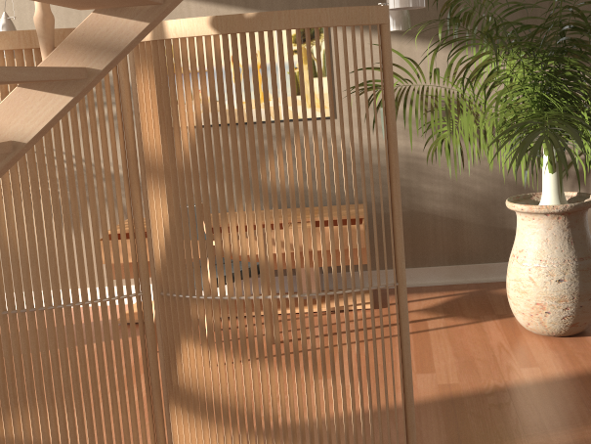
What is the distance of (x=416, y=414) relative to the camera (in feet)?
12.2

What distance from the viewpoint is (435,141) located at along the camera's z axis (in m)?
5.44

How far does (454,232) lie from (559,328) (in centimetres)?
148

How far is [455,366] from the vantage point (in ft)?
14.0

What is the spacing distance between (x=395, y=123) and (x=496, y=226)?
3567mm

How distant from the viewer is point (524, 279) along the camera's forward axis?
14.6ft

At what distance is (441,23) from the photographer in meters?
3.92

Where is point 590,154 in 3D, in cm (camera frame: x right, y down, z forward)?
(149, -34, 428)

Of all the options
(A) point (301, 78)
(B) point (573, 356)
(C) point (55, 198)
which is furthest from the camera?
(B) point (573, 356)

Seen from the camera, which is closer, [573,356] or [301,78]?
[301,78]

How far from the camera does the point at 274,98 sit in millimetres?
2337

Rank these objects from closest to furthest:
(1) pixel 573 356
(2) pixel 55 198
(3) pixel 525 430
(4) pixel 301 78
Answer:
(4) pixel 301 78, (2) pixel 55 198, (3) pixel 525 430, (1) pixel 573 356

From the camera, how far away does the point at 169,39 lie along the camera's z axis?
2.41 m

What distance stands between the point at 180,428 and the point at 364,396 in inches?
58.8

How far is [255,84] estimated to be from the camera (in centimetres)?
234

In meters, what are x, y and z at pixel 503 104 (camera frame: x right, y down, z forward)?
(1.10, -0.62, 4.50)

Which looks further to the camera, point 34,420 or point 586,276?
point 586,276

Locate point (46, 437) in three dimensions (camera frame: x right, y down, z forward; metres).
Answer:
(-0.72, 0.62, 2.60)

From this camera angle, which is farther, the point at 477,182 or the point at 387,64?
the point at 477,182

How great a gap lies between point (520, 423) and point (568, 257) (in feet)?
3.82

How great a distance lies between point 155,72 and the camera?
244 centimetres

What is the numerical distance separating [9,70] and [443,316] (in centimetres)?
375

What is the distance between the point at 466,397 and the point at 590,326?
1205 mm
